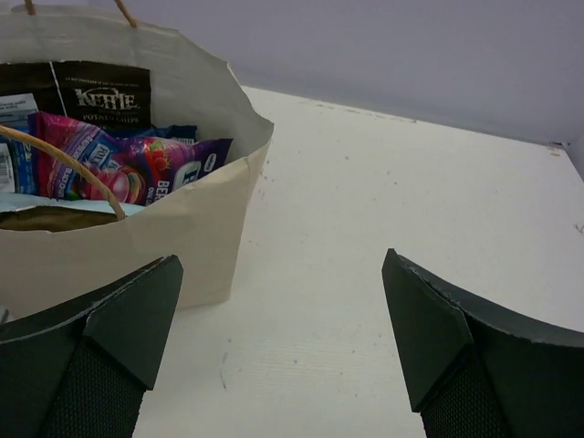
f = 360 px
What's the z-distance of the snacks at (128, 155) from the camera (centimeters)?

31

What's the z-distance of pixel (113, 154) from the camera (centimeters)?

31

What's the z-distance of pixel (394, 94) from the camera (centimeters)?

81

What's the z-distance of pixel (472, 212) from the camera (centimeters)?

71

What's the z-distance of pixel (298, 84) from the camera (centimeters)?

79

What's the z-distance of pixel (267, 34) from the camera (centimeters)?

69

